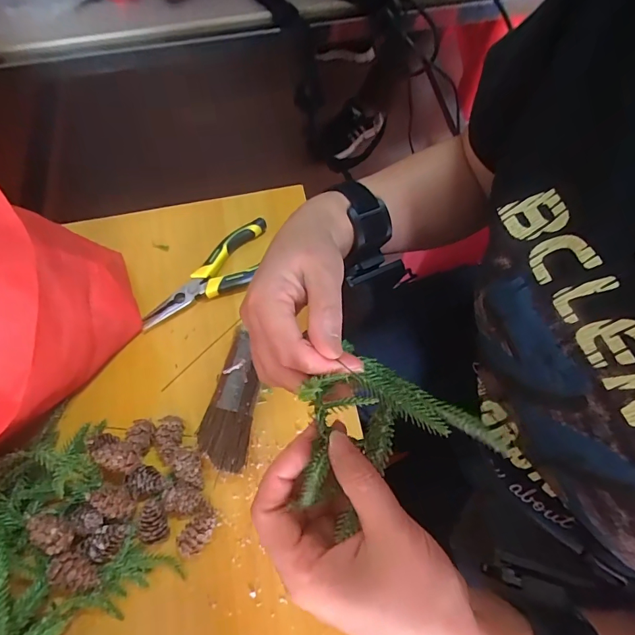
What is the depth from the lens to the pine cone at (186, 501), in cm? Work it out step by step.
Edge pixels: (162, 499), (204, 499)
Actual span across the line of sight: about 3.3 cm
Apparent span = 204 - 162 = 42 px
Focal length: about 420 px
Depth = focal length * actual span / apparent span = 420 * 3.3 / 42 = 33.0 cm
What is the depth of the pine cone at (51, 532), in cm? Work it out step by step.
Edge pixels: (28, 534), (75, 534)
Actual span across the line of sight: about 3.4 cm
Apparent span = 75 - 28 = 47 px
Depth = focal length * actual span / apparent span = 420 * 3.4 / 47 = 30.4 cm
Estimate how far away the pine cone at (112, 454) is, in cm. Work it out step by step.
Edge pixels: (91, 440), (141, 463)
Actual span across the line of sight: about 4.4 cm
Apparent span = sqrt((141 - 91)^2 + (463 - 440)^2) = 55 px
Depth = focal length * actual span / apparent span = 420 * 4.4 / 55 = 33.6 cm
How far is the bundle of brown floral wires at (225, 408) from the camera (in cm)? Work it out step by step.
Edge pixels: (244, 329), (217, 469)
Actual span across the line of sight: about 12.3 cm
Apparent span = sqrt((244 - 217)^2 + (469 - 329)^2) = 143 px
Depth = focal length * actual span / apparent span = 420 * 12.3 / 143 = 36.1 cm
